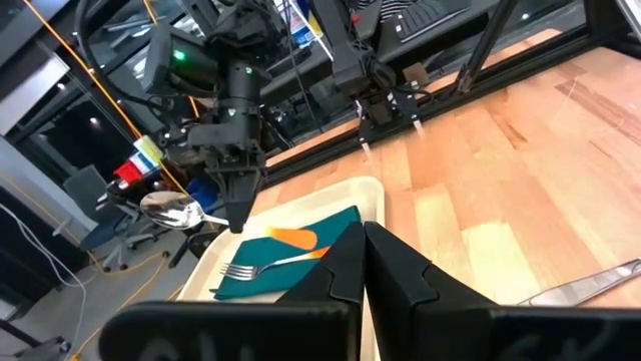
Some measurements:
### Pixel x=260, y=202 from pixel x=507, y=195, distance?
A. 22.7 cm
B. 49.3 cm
B.

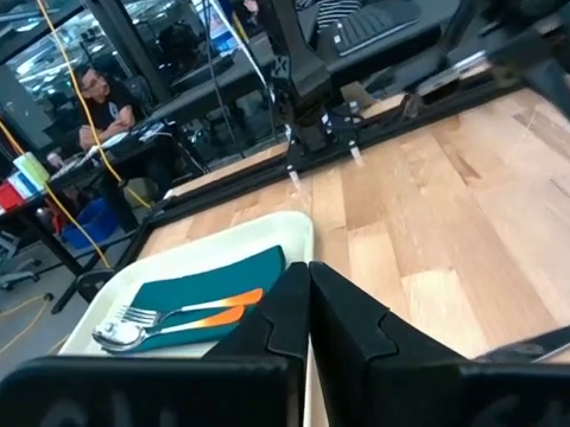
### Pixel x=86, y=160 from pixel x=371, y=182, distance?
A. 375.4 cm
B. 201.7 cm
B.

